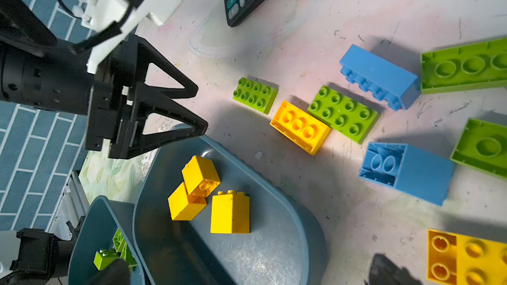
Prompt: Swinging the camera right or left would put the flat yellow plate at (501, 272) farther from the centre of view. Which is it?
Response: left

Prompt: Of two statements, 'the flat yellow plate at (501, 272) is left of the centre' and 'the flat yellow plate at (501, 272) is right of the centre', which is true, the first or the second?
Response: the second

